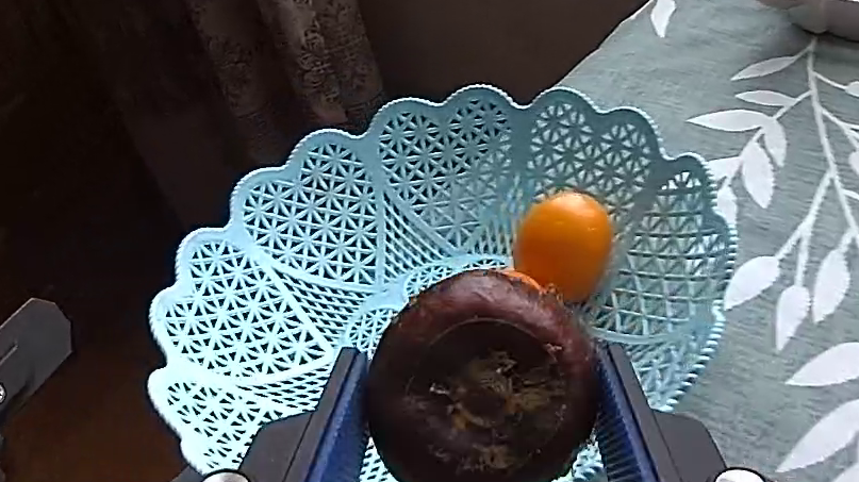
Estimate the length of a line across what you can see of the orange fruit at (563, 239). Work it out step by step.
True size ≈ 3.8 cm
Edges: (524, 216), (608, 266)
Apparent size = √((608 - 524)² + (266 - 216)²) = 98 px
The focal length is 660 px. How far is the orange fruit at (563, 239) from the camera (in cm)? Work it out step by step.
Depth = focal length · true size / apparent size = 660 · 3.8 / 98 = 25.6 cm
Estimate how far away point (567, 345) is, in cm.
11.0
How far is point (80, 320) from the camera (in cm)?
156.9
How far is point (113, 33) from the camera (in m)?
1.260
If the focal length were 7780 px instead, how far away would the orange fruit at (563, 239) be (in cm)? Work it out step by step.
Depth = focal length · true size / apparent size = 7780 · 3.8 / 98 = 301.7 cm
